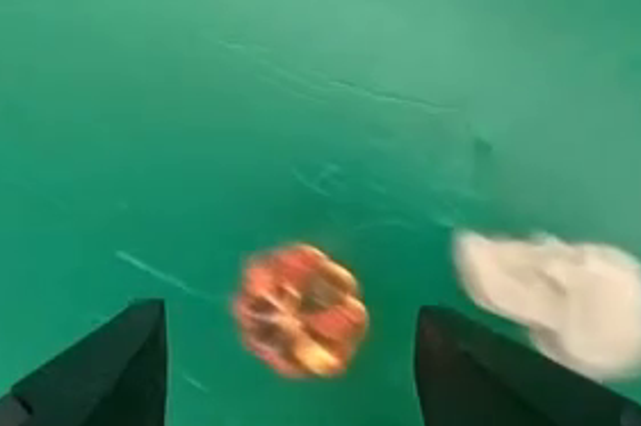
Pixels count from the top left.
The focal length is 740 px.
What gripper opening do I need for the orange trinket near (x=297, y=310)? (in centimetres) Somewhere near 2.5 centimetres.
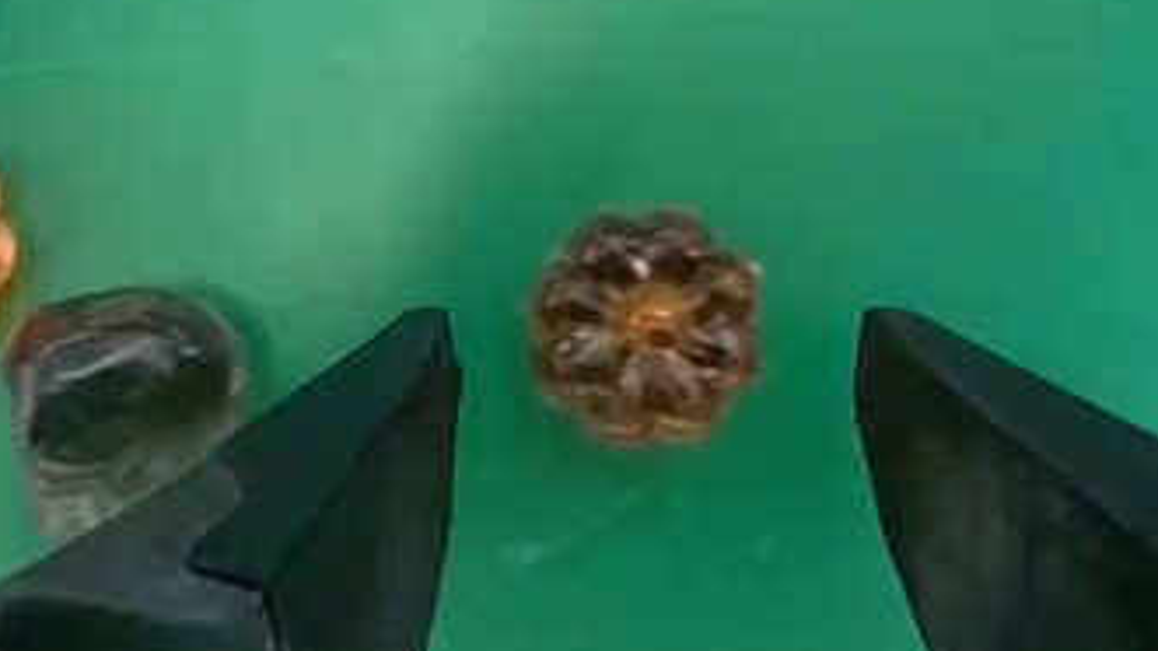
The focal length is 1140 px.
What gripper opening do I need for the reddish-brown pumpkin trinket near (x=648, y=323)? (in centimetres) Somewhere near 2.2 centimetres.
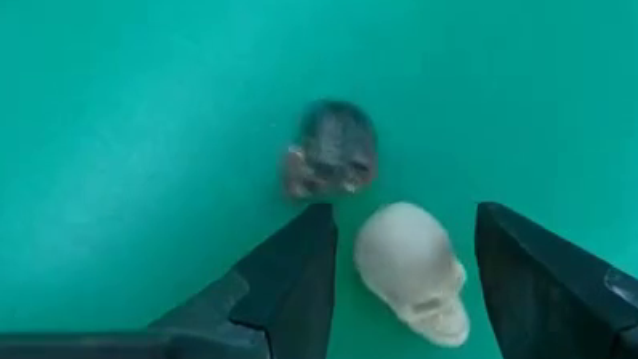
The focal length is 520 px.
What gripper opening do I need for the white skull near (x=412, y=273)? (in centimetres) Somewhere near 1.9 centimetres.
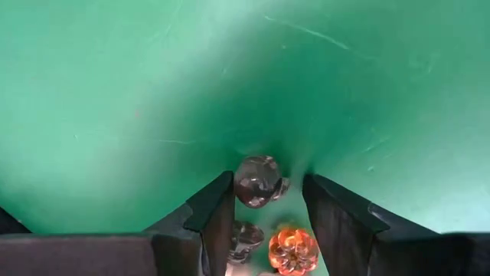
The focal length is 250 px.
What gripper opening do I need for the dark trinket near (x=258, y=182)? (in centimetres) Somewhere near 1.9 centimetres.
